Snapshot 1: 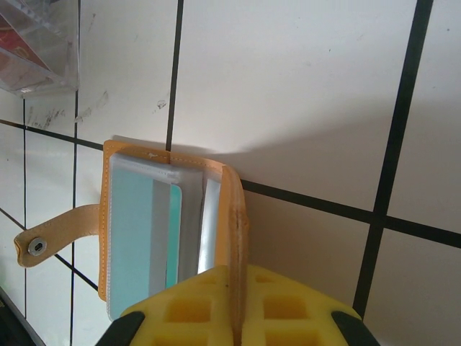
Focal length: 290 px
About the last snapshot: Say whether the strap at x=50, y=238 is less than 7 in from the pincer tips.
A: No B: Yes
B
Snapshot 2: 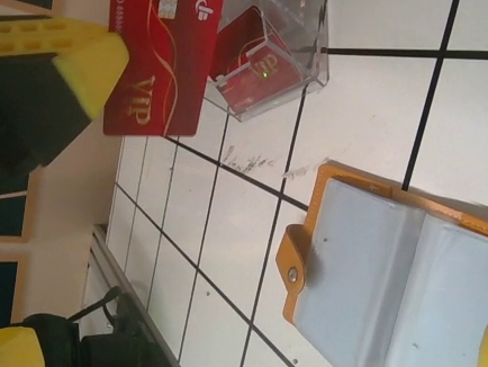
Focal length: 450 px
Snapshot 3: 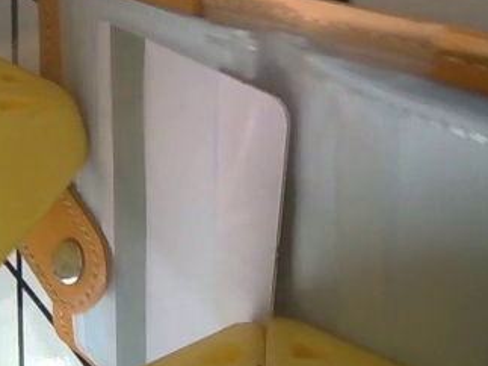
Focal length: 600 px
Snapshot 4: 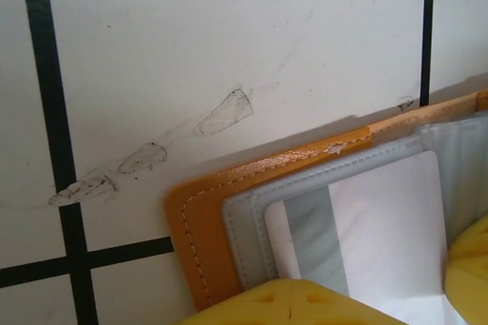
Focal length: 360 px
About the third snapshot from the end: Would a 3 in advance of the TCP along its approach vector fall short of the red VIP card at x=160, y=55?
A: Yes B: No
A
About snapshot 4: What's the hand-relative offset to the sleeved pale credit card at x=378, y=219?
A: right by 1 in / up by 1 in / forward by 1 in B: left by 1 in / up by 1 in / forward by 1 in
A
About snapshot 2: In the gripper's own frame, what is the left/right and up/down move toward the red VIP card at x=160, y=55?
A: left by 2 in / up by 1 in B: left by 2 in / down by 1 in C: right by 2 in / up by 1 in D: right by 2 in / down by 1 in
A
